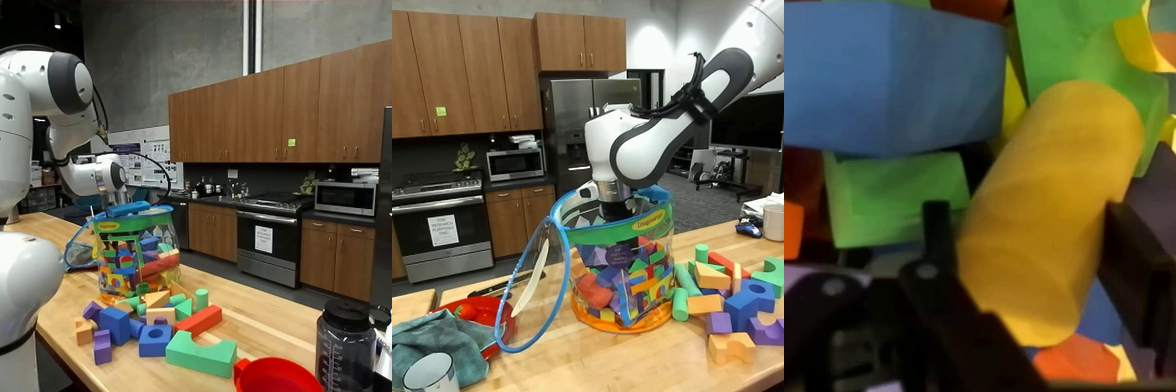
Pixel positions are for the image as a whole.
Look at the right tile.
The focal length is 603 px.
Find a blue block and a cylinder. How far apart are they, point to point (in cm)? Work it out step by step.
Blue block: pixel (789, 73), depth ~ 16.3 cm
Cylinder: pixel (1060, 152), depth ~ 16.8 cm
Gap in the image plane ~ 7.7 cm
Depth gap = 16.8 - 16.3 = 0.5 cm
Total distance = sqrt(gap in the image plane**2 + depth gap**2) = sqrt(7.7**2 + 0.5**2) = 7.7 cm
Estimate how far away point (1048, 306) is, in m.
0.148
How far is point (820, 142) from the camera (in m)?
0.165
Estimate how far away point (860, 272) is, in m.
0.198
